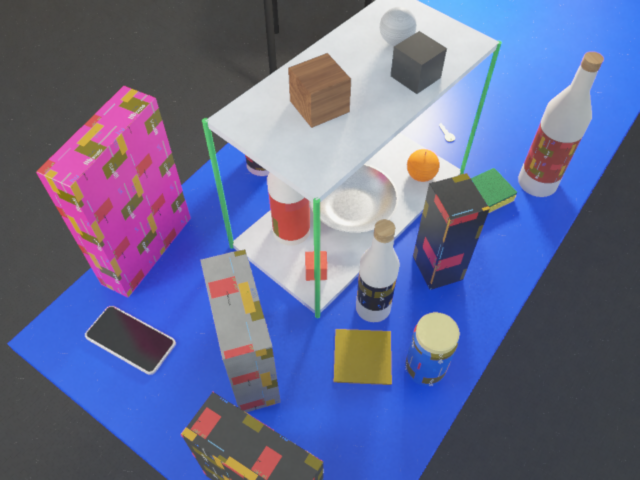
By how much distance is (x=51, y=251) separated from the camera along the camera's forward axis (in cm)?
194.3

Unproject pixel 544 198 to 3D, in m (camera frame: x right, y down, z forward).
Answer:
(0.433, -0.080, 1.182)

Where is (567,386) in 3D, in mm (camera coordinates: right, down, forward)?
(683, 404, 1689)

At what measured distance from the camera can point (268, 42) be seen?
2.145 m

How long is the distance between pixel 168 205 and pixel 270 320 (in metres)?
0.267

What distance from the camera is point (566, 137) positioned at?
1.051m

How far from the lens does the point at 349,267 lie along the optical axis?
1079 millimetres

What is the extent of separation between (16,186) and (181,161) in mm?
561

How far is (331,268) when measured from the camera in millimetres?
1078

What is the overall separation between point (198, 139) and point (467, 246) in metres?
1.460

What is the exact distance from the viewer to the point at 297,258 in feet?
3.577

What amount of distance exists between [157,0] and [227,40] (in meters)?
0.432

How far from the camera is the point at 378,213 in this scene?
1138 millimetres

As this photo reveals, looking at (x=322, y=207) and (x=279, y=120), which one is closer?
(x=279, y=120)

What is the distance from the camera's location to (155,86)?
2.380 m

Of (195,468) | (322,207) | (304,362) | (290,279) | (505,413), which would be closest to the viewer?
(195,468)

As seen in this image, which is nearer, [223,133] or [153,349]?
[223,133]

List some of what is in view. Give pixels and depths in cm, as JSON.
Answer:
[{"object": "block", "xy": [418, 62], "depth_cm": 84.8}, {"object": "box", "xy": [241, 330], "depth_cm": 79.5}]
